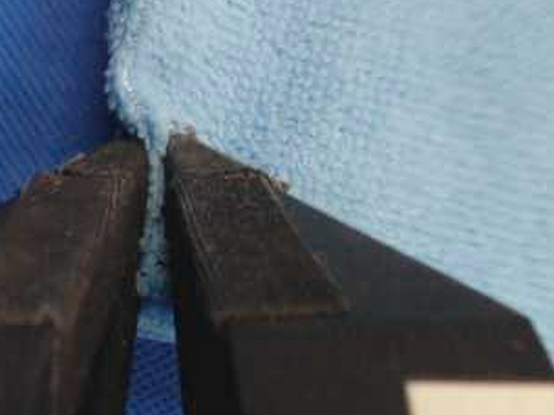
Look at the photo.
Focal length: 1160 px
Report the depth value at the spot at pixel column 236, row 178. Answer in cm.

13.7 centimetres

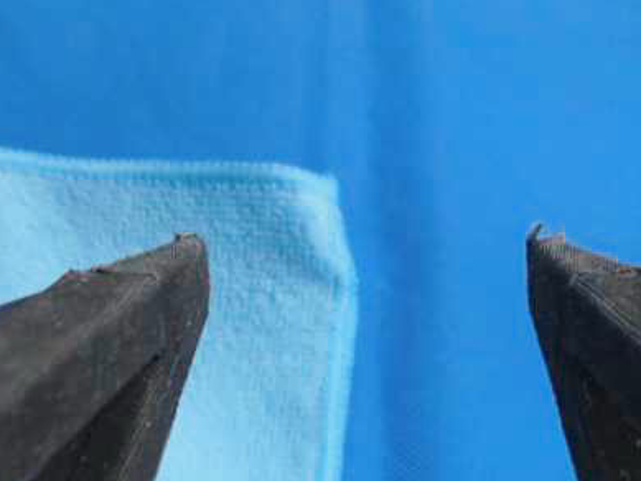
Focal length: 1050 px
Report the depth value at the spot at pixel column 633, row 473. Answer in cm.

12.9 centimetres

